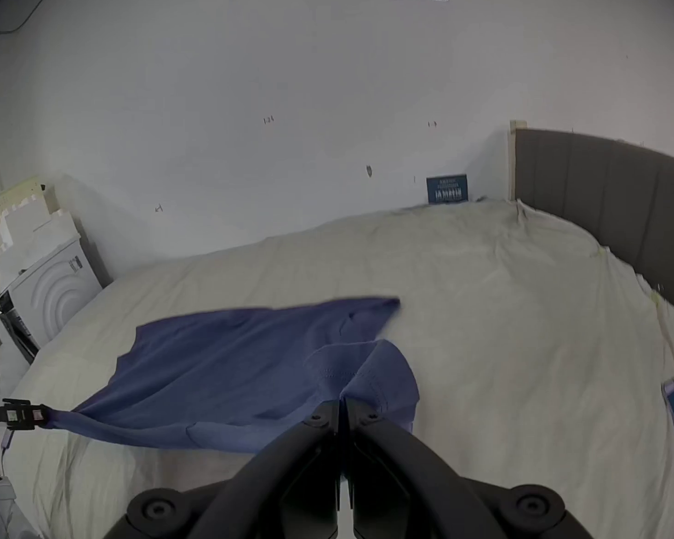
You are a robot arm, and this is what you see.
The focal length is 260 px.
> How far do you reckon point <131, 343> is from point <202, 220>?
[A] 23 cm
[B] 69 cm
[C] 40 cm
B
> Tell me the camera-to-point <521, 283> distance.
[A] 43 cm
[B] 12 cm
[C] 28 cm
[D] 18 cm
A
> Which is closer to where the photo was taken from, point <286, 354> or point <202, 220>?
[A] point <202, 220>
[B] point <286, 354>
B
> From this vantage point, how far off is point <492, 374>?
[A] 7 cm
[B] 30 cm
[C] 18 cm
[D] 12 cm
B
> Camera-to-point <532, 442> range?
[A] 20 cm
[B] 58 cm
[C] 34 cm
A
